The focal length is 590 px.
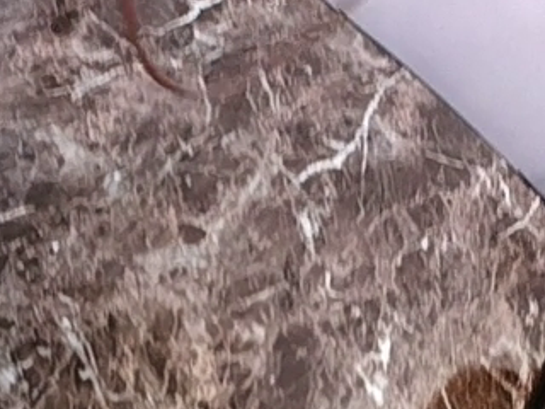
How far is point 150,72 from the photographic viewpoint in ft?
1.29

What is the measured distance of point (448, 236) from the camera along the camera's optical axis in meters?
0.42

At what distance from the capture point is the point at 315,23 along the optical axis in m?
0.51

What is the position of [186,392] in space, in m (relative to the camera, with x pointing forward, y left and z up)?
(0.282, 0.042, -0.095)

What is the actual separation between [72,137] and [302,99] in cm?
17.8

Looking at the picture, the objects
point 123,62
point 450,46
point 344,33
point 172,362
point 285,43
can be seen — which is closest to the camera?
point 172,362

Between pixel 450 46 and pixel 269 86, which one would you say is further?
pixel 450 46

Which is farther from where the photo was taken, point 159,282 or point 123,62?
point 123,62

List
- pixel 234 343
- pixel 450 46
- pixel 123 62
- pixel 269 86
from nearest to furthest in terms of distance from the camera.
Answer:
pixel 234 343 → pixel 123 62 → pixel 269 86 → pixel 450 46

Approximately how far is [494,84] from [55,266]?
0.45m

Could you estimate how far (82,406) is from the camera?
0.26 meters

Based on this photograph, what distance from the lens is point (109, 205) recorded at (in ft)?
1.06

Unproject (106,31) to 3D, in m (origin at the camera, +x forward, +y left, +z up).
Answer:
(0.401, 0.117, 0.127)

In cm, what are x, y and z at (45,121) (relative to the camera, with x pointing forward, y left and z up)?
(33.7, 13.7, 5.3)

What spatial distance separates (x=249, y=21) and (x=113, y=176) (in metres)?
0.20

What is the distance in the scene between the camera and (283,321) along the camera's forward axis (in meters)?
0.33

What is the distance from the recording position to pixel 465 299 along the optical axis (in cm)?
39.5

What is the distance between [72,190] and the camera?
319mm

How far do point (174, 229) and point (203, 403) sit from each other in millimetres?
102

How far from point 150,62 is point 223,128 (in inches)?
2.87

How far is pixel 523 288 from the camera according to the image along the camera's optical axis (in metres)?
0.43

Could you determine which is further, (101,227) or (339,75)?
(339,75)

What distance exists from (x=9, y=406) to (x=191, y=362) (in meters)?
0.10
